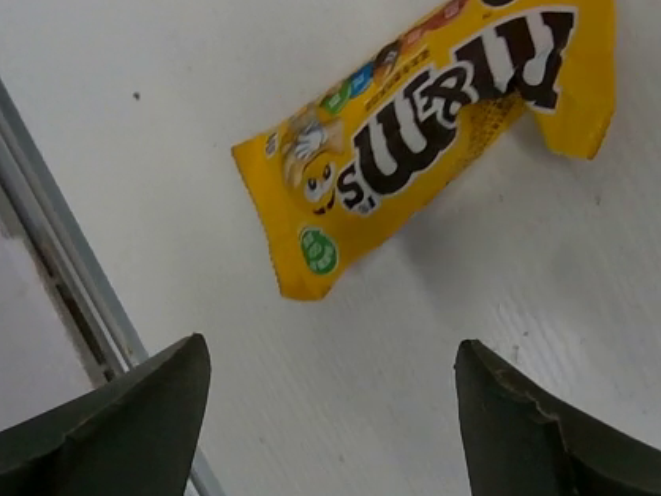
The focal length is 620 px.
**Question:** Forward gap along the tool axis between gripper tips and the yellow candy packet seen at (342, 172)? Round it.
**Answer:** 6 centimetres

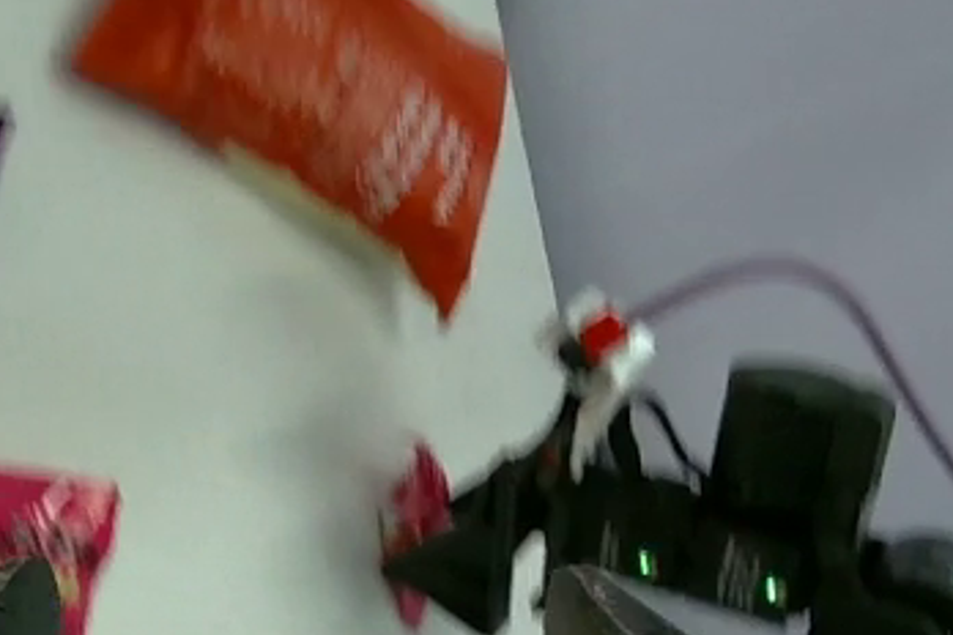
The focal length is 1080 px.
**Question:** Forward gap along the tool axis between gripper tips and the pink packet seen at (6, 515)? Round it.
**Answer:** 16 centimetres

